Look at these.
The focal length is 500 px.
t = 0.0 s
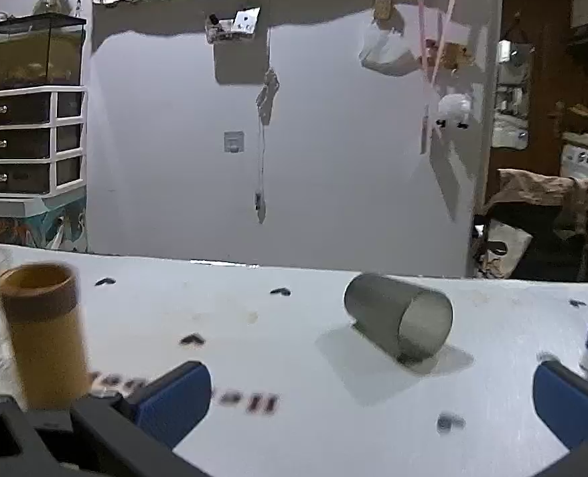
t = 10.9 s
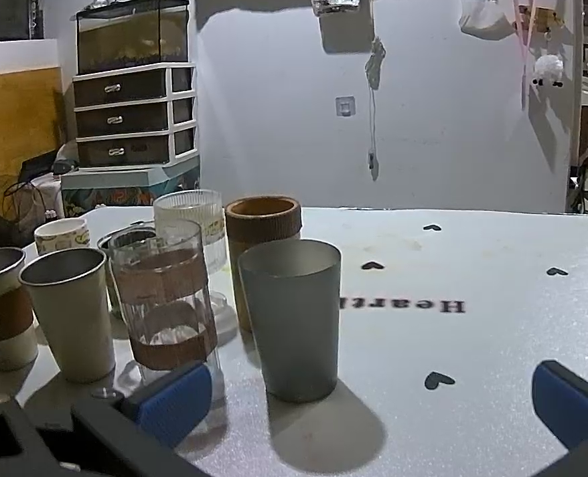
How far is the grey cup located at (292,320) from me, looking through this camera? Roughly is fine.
About 0.3 m
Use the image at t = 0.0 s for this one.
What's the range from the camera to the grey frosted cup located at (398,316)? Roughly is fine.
About 0.5 m
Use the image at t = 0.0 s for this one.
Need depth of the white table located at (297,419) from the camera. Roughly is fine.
About 0.4 m
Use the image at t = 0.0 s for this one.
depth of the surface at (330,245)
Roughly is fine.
About 1.3 m
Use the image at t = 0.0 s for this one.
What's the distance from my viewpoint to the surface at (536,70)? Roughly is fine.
About 3.0 m
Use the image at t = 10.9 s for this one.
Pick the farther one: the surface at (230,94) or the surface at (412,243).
The surface at (230,94)
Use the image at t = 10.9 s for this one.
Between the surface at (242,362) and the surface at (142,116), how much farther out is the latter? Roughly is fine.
About 0.9 m
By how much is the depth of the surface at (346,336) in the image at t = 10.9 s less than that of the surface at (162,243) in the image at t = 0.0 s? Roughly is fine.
1.0 m
